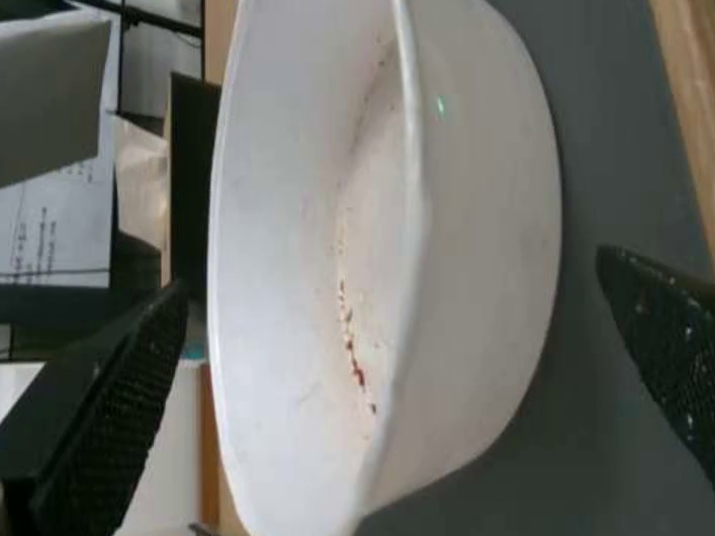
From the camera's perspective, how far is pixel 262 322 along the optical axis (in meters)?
0.351

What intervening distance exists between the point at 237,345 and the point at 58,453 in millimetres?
280

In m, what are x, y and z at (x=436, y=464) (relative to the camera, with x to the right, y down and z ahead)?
(0.032, 0.061, 0.207)

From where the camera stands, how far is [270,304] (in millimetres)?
357

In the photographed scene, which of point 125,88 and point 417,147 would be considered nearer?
point 417,147

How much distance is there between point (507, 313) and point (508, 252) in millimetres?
19

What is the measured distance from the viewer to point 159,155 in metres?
0.627

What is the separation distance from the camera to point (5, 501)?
0.063 m

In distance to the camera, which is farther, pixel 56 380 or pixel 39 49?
pixel 39 49

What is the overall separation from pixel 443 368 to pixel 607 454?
0.243ft

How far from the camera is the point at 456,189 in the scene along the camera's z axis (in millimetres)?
169

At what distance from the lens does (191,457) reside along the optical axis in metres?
0.722

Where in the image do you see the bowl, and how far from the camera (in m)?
[388,222], 0.320 m

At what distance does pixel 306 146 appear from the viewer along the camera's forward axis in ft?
1.171

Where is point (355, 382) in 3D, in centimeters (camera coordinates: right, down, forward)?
(-0.1, 5.8, 34.0)

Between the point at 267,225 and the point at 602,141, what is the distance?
233mm

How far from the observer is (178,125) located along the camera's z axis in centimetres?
63.5

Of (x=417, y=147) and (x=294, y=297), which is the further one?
(x=294, y=297)
